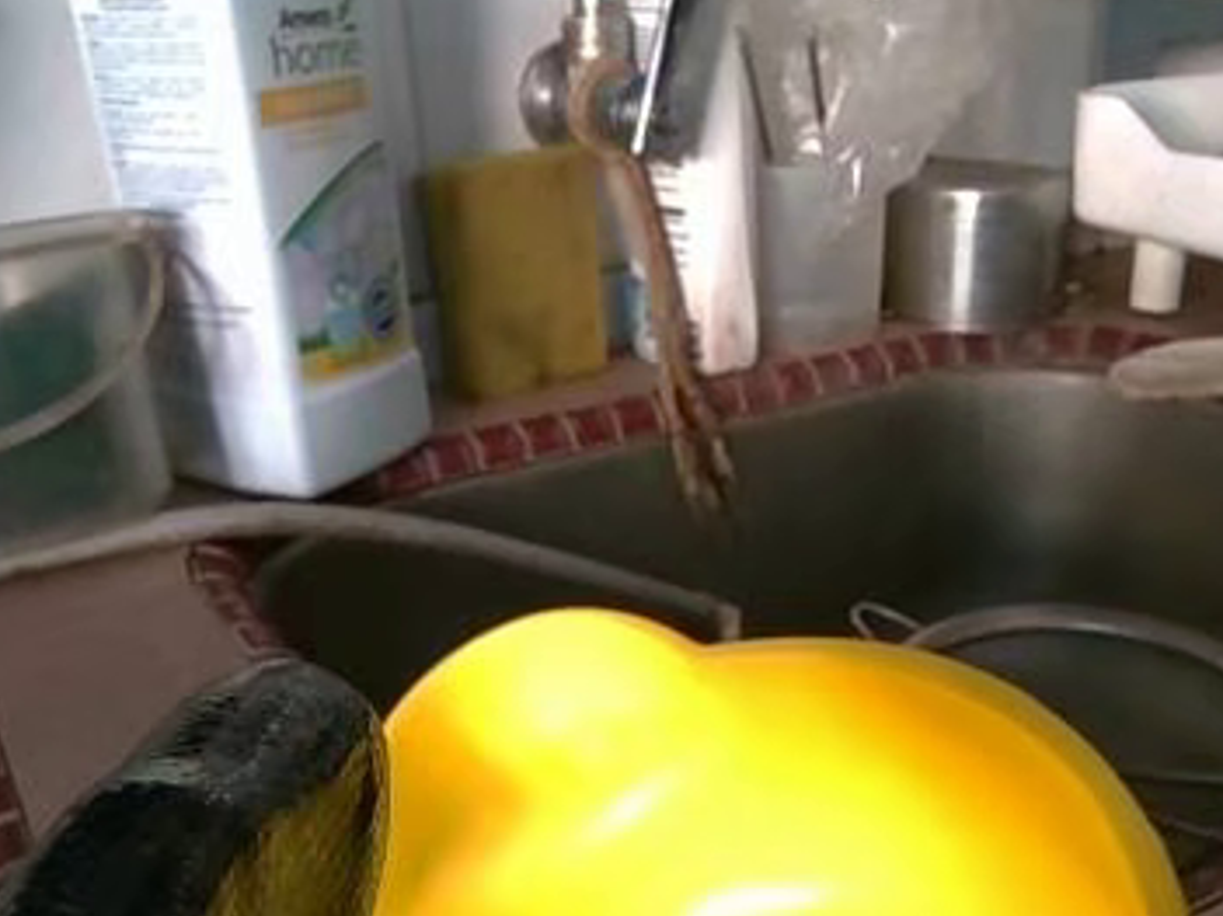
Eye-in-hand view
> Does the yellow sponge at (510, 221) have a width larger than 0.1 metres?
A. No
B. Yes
A. No
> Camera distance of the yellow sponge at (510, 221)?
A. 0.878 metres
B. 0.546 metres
B. 0.546 metres
